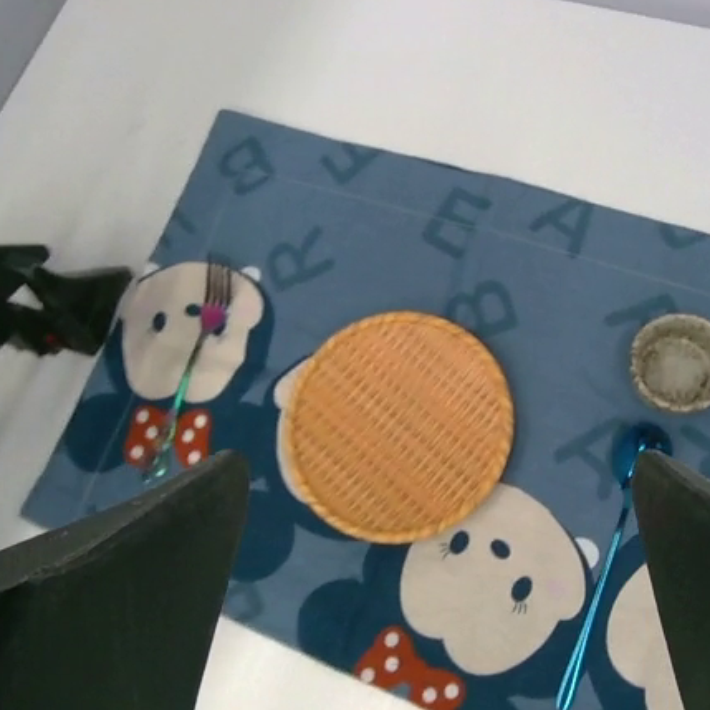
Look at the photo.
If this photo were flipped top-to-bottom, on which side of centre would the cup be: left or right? Right
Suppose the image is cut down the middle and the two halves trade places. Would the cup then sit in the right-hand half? No
